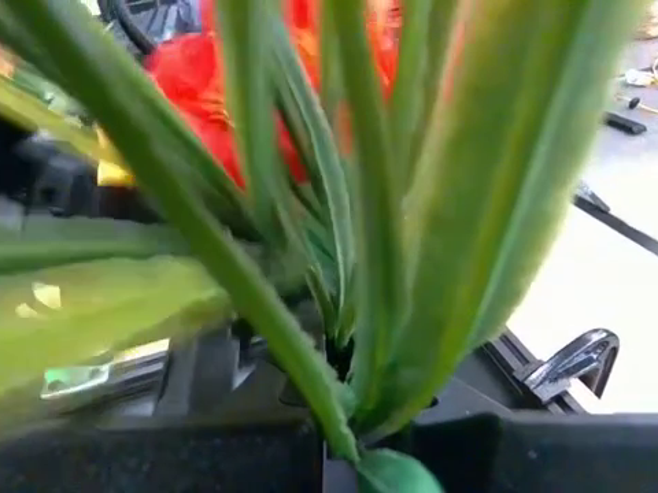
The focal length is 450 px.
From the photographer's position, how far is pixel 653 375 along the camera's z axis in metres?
1.31

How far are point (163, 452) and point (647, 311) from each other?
5.968 ft

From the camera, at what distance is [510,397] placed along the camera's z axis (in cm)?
31.0

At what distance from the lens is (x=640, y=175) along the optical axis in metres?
2.19

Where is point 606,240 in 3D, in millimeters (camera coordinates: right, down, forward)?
(1090, -24, 1821)

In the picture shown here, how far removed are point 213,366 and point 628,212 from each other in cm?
225.4

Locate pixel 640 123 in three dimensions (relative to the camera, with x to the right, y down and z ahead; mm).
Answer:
(1758, -695, 2626)

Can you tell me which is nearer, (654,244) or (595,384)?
(595,384)

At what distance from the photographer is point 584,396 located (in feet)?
0.95

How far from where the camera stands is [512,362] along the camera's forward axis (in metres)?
0.32

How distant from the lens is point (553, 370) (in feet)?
0.97

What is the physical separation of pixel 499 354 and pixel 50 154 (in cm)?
30.3

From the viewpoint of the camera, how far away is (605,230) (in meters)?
1.87

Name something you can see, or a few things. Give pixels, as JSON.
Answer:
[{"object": "red blossoms", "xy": [214, 96]}]

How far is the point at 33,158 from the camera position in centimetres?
15.1

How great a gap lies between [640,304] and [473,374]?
1522mm

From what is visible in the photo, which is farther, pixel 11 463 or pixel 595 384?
pixel 595 384

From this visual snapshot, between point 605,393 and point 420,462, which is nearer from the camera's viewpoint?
point 420,462
